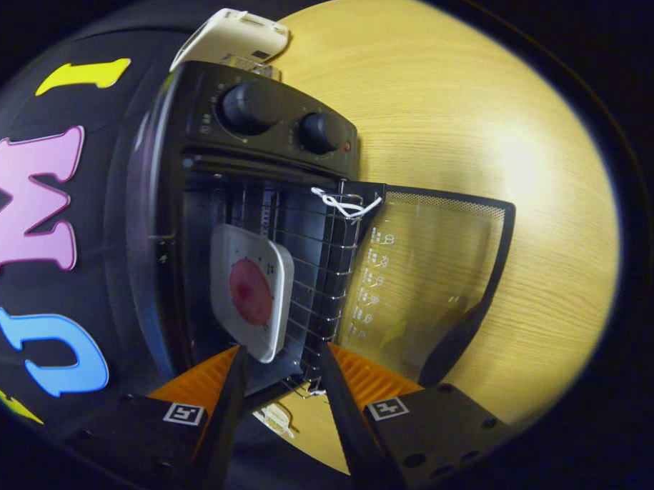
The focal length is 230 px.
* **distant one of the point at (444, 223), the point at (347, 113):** The point at (347, 113)
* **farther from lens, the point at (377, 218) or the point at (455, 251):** The point at (377, 218)
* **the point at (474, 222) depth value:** 169 mm
